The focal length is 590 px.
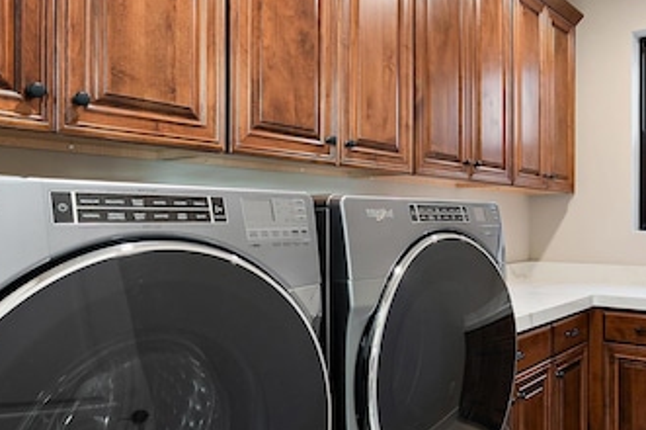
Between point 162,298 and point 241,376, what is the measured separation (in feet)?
0.60

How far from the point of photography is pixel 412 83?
2186mm

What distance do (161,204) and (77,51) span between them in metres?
0.64

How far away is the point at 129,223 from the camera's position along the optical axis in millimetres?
850

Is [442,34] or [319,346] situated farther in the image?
[442,34]

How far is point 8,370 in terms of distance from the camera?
0.72m

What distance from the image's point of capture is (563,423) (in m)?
2.44

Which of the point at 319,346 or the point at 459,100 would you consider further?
the point at 459,100

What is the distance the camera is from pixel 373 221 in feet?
3.99

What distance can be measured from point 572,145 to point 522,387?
182 cm

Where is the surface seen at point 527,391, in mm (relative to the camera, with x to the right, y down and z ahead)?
(786, 675, 2148)

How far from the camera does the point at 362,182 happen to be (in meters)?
2.57

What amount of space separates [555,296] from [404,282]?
1700mm

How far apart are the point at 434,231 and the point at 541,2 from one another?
2.22m

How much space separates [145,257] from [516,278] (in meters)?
3.02

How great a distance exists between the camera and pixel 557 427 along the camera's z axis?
2.38 m

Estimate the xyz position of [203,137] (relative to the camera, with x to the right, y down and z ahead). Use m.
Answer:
(-0.29, -0.20, 1.58)

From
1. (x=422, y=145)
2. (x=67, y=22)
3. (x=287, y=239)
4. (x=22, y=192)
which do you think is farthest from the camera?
(x=422, y=145)

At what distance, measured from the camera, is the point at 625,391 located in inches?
102

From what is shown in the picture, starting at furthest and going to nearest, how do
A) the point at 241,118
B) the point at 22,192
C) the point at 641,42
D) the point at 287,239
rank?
the point at 641,42
the point at 241,118
the point at 287,239
the point at 22,192

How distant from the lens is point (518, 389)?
6.83 feet

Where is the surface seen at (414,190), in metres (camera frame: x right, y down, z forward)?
(0.46, -0.12, 2.84)
